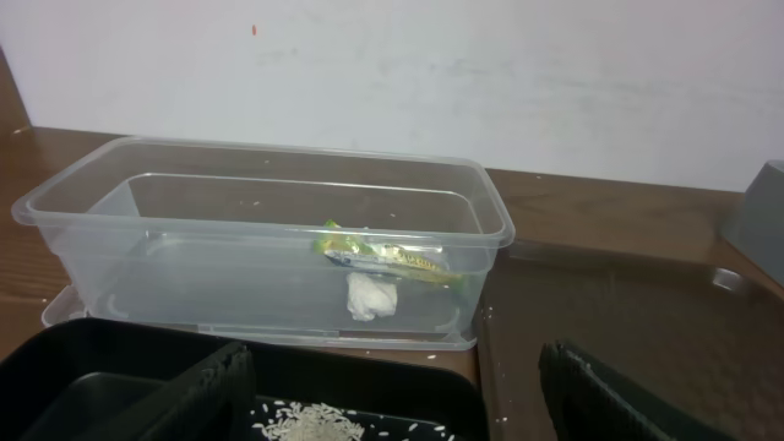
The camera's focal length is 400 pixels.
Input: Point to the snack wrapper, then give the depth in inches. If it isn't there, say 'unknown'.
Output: (391, 256), 10 in
